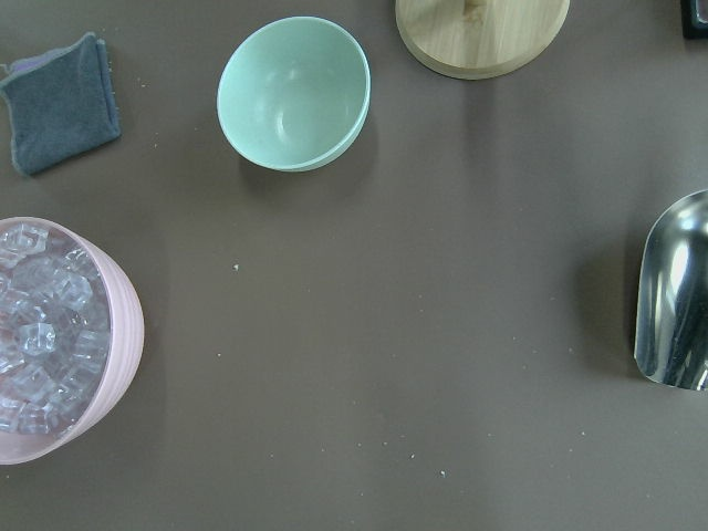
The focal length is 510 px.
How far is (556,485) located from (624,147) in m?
0.27

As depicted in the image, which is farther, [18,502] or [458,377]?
[18,502]

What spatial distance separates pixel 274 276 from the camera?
0.47 meters

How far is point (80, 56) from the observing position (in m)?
0.54

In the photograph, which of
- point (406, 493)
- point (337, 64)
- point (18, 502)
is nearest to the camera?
point (406, 493)

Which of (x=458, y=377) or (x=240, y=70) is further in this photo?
(x=240, y=70)

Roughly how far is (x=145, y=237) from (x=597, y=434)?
0.44 m

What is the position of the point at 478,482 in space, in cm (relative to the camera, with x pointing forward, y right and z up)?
(40.7, 9.8, -17.4)

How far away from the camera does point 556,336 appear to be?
40.8cm

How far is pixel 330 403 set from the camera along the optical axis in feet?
1.45

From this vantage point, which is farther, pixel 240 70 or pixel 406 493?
pixel 240 70

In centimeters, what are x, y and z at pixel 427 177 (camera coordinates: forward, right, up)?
(44.9, 6.3, 7.6)

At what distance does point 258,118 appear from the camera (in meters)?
0.47

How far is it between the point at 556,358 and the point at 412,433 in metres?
0.13

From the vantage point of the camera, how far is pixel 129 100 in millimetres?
533

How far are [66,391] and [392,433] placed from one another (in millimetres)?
278

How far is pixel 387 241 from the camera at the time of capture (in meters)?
0.45

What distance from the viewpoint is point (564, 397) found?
40.1 centimetres

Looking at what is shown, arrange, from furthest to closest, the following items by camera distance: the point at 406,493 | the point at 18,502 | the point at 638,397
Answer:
the point at 18,502
the point at 406,493
the point at 638,397

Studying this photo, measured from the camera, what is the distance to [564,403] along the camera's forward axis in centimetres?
40.0

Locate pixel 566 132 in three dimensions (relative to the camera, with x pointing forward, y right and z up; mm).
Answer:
(427, 177, 110)

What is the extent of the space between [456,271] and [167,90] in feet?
1.13

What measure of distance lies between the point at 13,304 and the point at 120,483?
0.627 feet
